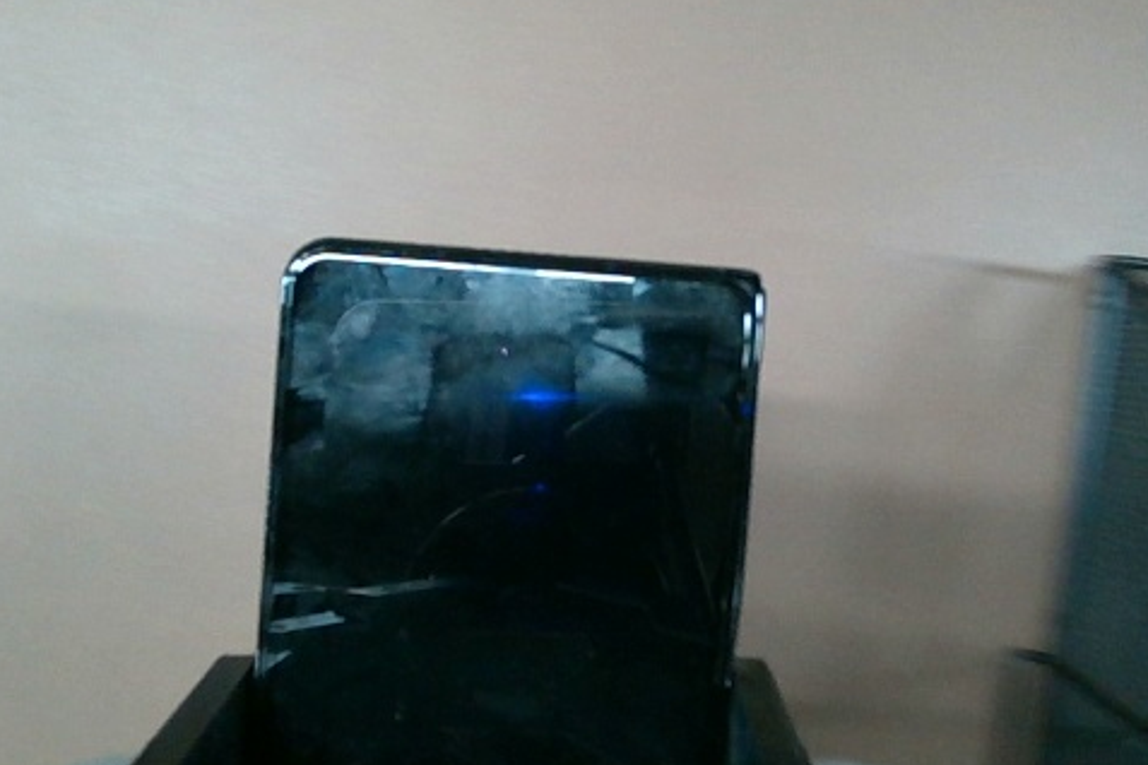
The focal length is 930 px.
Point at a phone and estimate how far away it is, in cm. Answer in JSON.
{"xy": [513, 451], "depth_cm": 14.0}
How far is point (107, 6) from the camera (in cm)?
28.3
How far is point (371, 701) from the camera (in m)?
0.141
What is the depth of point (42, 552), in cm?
28.7
